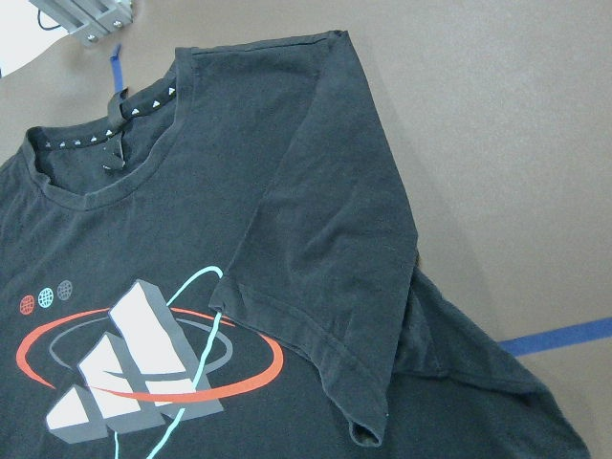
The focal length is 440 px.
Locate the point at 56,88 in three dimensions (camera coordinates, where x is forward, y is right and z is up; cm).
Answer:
(46.6, -26.4, 14.8)

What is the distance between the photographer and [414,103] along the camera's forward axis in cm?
31.6

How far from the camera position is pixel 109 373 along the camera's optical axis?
0.354 meters

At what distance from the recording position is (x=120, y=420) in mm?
340

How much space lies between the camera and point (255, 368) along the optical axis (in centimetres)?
31.0

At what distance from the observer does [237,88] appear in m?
0.376

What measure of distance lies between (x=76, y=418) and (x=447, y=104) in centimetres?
37.4

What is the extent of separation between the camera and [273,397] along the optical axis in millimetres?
300

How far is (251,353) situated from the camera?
1.030 ft

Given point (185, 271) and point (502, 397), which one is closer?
point (502, 397)

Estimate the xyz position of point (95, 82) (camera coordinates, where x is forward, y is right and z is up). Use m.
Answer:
(0.447, -0.214, 0.147)

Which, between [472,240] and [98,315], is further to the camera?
[98,315]

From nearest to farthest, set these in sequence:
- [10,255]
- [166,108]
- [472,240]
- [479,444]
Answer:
[479,444], [472,240], [166,108], [10,255]

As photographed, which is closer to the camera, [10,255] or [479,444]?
[479,444]

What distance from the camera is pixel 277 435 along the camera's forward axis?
293 millimetres

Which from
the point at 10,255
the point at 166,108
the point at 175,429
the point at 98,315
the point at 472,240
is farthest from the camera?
the point at 10,255

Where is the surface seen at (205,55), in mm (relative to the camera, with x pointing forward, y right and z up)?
(387, -90, 151)

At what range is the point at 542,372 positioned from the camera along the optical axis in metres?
0.248

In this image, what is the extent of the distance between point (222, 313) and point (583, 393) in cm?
23.3

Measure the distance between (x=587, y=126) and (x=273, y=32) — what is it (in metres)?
0.251

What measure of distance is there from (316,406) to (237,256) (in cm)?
11.9

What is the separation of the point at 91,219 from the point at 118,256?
0.049m

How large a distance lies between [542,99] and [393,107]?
9.6 centimetres
